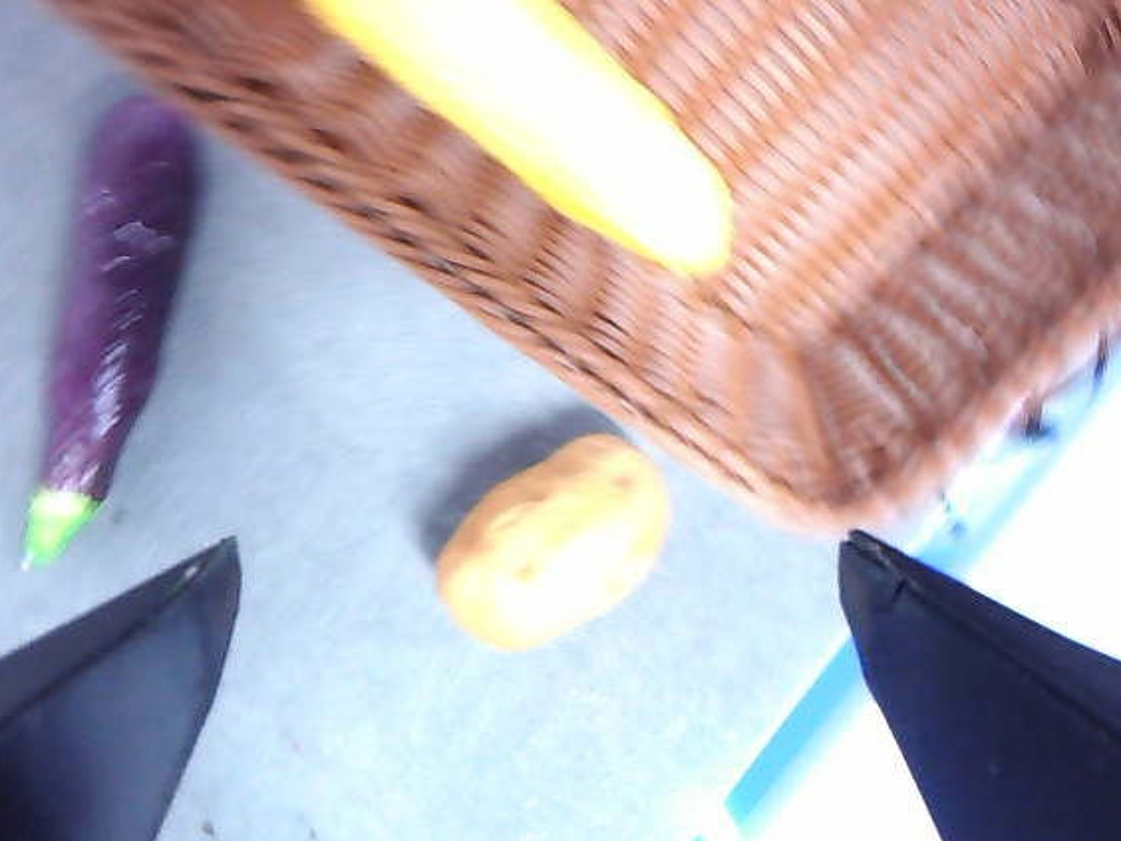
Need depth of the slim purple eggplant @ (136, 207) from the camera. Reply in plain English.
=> Looks like 32.5 cm.
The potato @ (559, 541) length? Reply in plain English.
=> Around 9.6 cm, longest side.
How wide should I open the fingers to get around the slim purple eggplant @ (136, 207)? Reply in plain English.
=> It's about 3.8 cm across.
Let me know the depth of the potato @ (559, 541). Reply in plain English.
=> Maybe 32.8 cm.
